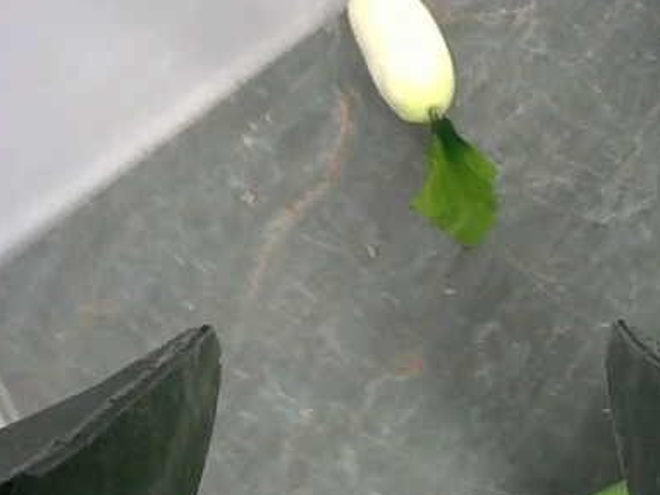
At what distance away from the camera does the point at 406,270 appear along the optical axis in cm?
53.7

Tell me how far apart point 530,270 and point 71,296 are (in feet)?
1.154

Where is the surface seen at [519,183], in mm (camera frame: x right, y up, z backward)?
(139, 47, -531)

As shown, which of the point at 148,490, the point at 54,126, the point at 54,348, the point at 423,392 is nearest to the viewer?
the point at 148,490

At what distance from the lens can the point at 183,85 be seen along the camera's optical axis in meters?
0.598

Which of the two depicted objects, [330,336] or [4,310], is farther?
[4,310]

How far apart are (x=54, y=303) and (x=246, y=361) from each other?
16.7cm

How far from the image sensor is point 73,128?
1.872ft

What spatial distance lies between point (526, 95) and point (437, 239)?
0.130 metres

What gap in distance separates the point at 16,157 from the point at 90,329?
0.450 ft

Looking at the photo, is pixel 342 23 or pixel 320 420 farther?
pixel 342 23

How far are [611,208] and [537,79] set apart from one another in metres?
0.115

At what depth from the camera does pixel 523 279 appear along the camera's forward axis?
0.513 metres

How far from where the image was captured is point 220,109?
611 millimetres

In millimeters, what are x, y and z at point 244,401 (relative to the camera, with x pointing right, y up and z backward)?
(-59, -110, -544)

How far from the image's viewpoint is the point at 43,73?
515mm

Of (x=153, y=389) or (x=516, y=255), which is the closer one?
(x=153, y=389)

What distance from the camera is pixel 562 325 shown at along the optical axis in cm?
49.8

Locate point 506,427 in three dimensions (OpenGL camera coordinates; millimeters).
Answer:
(120, -121, -492)

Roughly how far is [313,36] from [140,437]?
0.535 metres

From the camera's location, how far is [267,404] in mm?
539

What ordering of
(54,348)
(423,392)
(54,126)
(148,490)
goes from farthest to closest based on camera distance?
1. (54,348)
2. (54,126)
3. (423,392)
4. (148,490)

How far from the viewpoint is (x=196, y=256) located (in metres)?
0.583
